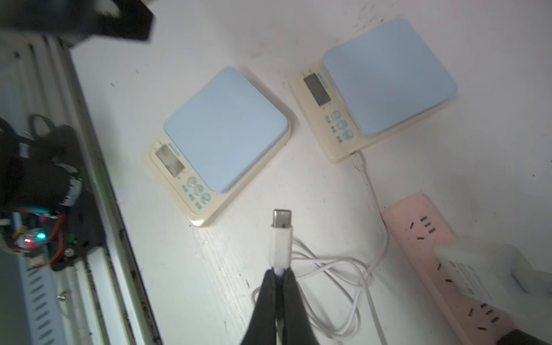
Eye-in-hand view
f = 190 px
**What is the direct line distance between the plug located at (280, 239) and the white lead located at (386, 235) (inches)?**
7.5

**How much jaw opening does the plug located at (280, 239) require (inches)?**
0.4

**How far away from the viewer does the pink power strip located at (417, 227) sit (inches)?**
8.0

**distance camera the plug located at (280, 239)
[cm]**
9.0

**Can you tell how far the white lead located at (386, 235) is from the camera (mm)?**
226

